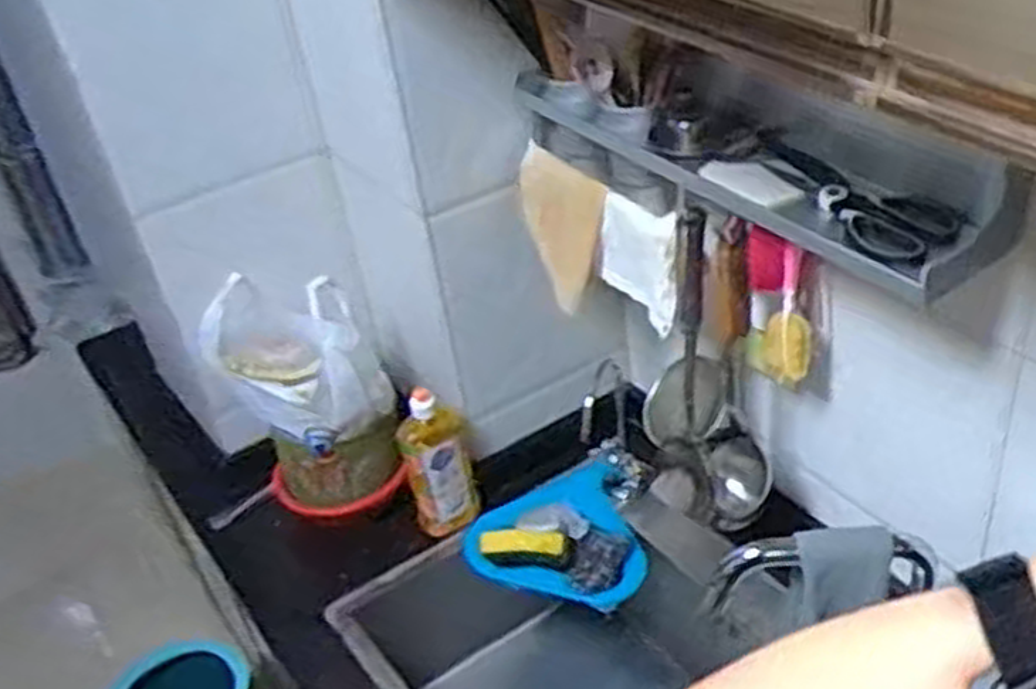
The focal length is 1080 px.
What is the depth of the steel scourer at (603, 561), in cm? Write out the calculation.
Edge pixels: (609, 532), (587, 594)
Actual size ≈ 8.1 cm
Size in pixels = √((609 − 587)² + (594 − 532)²) = 66 px
Depth = focal length × actual size ÷ size in pixels = 1080 × 8.1 ÷ 66 = 132.5 cm
